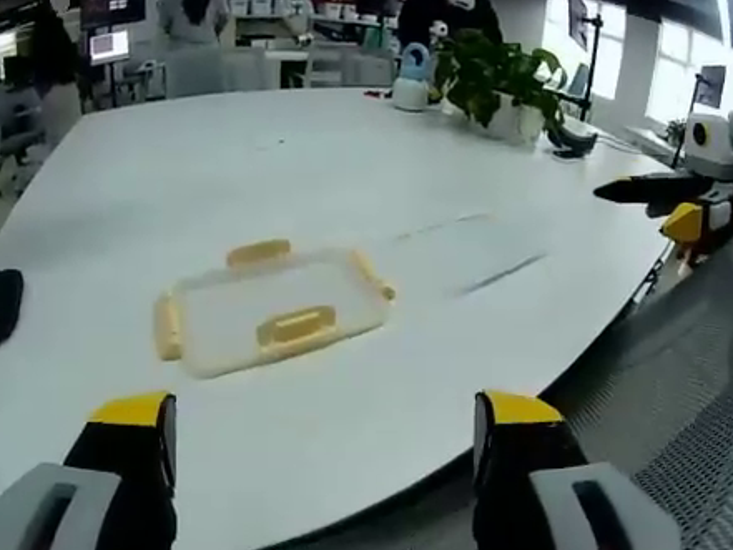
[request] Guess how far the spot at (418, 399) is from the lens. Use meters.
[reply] 0.24 meters
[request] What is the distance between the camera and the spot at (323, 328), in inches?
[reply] 10 inches
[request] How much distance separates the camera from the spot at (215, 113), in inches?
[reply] 31 inches
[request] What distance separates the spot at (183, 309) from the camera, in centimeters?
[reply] 27 centimeters
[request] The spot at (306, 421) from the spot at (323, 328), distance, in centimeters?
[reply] 7 centimeters
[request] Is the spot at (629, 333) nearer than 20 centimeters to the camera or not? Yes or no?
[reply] no
